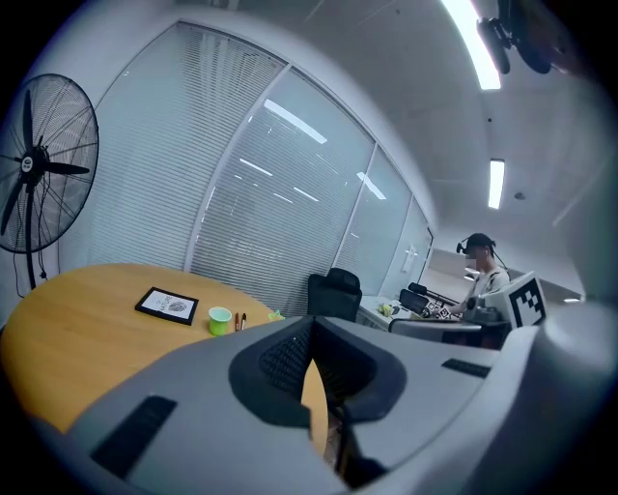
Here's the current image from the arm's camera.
Input: Is the spot at (247, 148) farther from the camera than the spot at (368, 134)? Write 1 for yes and 0 for no.
Output: 0
Input: distance from the spot at (195, 158) to the spot at (333, 298)?
Output: Best guess: 1344 mm.
Input: The spot at (228, 301): less than 2000 mm from camera? Write 1 for yes and 0 for no.
Output: 1
Input: The spot at (303, 127) and the spot at (247, 148): distance?
Output: I'd say 456 mm.
